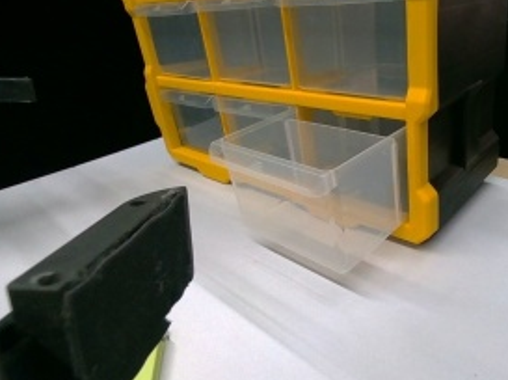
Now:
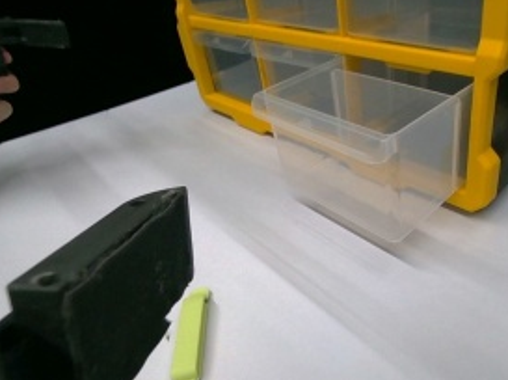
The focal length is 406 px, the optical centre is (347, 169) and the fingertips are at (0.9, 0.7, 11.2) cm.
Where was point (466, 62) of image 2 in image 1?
[398, 108]
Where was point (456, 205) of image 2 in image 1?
[402, 238]
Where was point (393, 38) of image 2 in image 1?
[338, 90]
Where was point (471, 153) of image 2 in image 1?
[411, 189]
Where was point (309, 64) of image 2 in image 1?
[265, 115]
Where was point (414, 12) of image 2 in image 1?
[361, 68]
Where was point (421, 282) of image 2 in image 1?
[369, 309]
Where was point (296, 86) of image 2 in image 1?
[252, 134]
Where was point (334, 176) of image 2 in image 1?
[290, 217]
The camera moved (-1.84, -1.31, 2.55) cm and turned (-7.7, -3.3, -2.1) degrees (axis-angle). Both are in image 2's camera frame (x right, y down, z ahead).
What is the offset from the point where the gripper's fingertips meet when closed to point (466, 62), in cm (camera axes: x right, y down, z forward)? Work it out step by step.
Match in image 1: (398, 108)
Lens distortion: small
With the camera's turn undone = (398, 108) rotated by (7.7, 3.3, 2.1) degrees = (427, 52)
Shift in x = 427 - 466 = -39 px
Pixels from centre = 427 - 347 = 80 px
Depth = (focal length · move right - pixels from centre · move ahead) / shift = (406 · (-1.84) - 80 · 2.55) / (-39) = (-747.04 - 204) / (-39) = -951.04 / (-39) = 24.4 cm
Right of the camera = (x - centre x) · depth / focal length = (466 - 347) · 24.4 / 406 = 7.2 cm
Down from the camera = (y - centre y) · depth / focal length = (62 - 169) · 24.4 / 406 = -6.4 cm
Offset = (right, down, depth) - fingertips = (7.2, -6.4, 24.4) - (0.9, 0.7, 11.2) = (6.3, -7.1, 13.2) cm
Would the fingertips close on that exact spot? no
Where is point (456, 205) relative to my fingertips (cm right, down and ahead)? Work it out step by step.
Match in image 1: (402, 238)
Lens distortion: small
With the camera's turn undone = (402, 238) rotated by (7.7, 3.3, 2.1) degrees = (424, 186)
Shift in x = 424 - 456 = -32 px
Pixels from centre = 424 - 347 = 77 px
Depth = (focal length · move right - pixels from centre · move ahead) / shift = (406 · (-1.84) - 77 · 2.55) / (-32) = (-747.04 - 196.35) / (-32) = -943.39 / (-32) = 29.5 cm
Right of the camera = (x - centre x) · depth / focal length = (456 - 347) · 29.5 / 406 = 7.9 cm
Down from the camera = (y - centre y) · depth / focal length = (205 - 169) · 29.5 / 406 = 2.6 cm
Offset = (right, down, depth) - fingertips = (7.9, 2.6, 29.5) - (0.9, 0.7, 11.2) = (7.0, 1.9, 18.3) cm
Would the fingertips close on that exact spot? no
